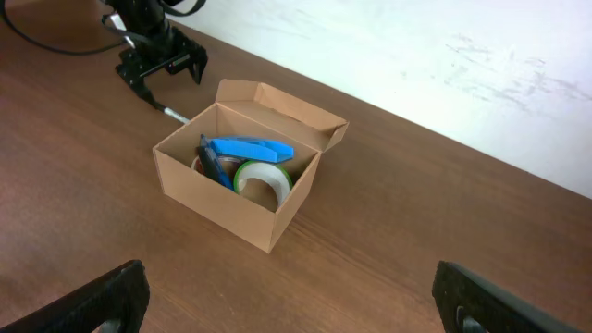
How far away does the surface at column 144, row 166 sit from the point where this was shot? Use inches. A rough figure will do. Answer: 20 inches
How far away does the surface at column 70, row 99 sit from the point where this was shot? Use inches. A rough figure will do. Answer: 23 inches
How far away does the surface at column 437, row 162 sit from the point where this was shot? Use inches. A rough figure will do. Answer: 24 inches
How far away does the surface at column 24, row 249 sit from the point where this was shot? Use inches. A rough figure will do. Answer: 15 inches
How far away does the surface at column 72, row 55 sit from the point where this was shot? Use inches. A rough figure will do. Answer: 27 inches
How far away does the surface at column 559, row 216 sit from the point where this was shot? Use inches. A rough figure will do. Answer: 22 inches
